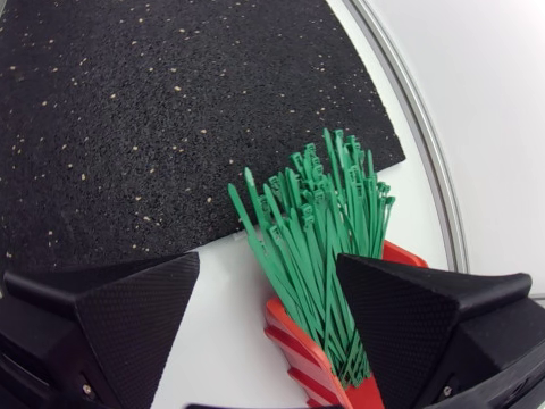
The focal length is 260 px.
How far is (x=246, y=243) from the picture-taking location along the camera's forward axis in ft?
0.898

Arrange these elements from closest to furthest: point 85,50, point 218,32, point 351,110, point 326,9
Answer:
point 85,50 → point 218,32 → point 351,110 → point 326,9

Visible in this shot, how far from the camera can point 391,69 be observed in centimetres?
43.1

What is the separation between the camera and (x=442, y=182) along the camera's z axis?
0.424 metres

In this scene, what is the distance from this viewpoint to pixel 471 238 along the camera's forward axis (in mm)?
426

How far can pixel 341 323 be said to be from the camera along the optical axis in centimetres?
24.6

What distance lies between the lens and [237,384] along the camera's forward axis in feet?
0.800

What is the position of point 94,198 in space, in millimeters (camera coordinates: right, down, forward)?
(-166, -4, 200)

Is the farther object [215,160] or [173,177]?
[215,160]

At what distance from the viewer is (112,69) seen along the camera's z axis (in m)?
0.215

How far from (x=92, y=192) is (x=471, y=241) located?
644 mm

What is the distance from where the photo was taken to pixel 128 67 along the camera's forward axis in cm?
22.4

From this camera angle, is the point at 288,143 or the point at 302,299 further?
the point at 288,143

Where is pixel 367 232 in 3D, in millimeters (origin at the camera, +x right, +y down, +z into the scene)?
(92, 28, 239)

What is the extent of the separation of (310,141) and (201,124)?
13.5 centimetres

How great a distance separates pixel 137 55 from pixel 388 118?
39.0 centimetres

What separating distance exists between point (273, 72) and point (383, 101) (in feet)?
0.761

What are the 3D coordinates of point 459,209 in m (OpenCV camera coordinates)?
(0.386, 0.016, 0.433)

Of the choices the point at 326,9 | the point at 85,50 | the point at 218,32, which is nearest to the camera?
the point at 85,50

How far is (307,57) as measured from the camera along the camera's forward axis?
1.093 ft

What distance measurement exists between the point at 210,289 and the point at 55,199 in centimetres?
18.3

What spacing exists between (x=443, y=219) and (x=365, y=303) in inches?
18.80
